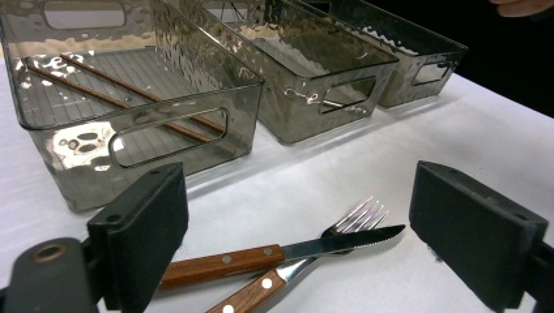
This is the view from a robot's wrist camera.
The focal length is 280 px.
The z-distance from the camera to point (430,127) is 0.374m.
The z-distance from the camera to point (358,149) is 0.307m.
The z-distance from the camera to point (124,239) is 0.060m.
The z-distance from the camera to point (43,50) is 0.333m.
The z-distance from the camera to point (325,249) is 0.195m.
The z-distance from the camera to point (178,137) is 0.268m.
The 3D distance between point (358,149) and point (119,294) comes to 0.277m.
